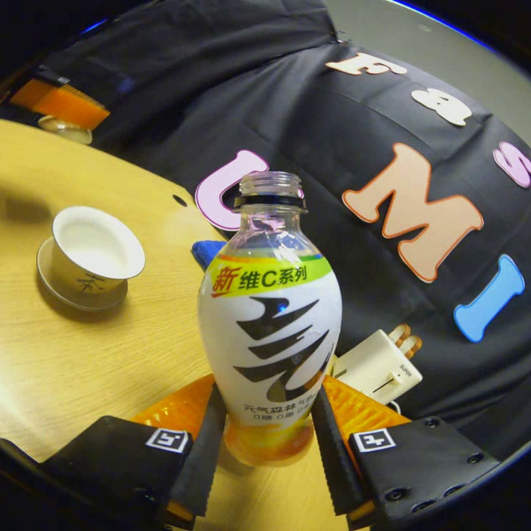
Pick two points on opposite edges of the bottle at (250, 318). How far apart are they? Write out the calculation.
Physical span ≈ 5.7 cm
Edge pixels: (198, 318), (341, 318)
Span in pixels = 341 - 198 = 143 px
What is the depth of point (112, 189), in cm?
42.4
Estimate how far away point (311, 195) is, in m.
0.70
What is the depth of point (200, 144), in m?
0.75
